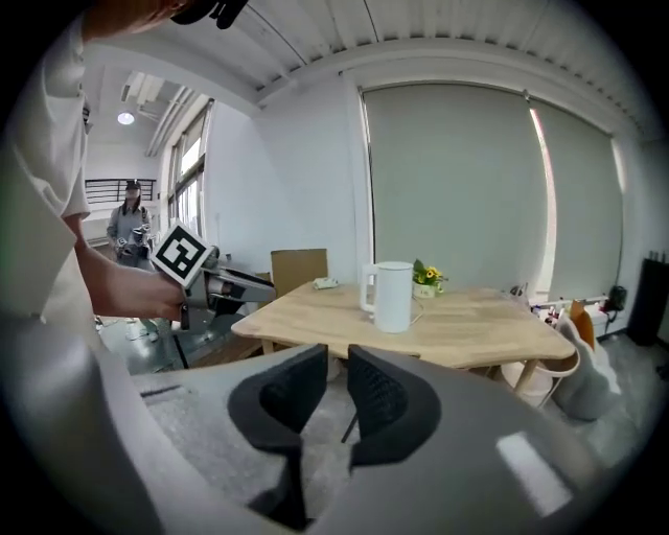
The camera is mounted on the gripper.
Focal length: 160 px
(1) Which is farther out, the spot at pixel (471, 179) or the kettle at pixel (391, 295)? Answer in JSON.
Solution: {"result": "spot at pixel (471, 179)"}
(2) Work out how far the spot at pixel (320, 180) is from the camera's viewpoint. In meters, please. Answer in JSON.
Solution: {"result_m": 1.239}
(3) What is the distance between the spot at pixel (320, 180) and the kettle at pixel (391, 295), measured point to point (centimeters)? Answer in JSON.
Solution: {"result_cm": 114.0}
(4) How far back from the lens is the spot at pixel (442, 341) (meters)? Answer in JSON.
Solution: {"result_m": 0.449}
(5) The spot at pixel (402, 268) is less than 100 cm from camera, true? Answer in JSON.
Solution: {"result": true}
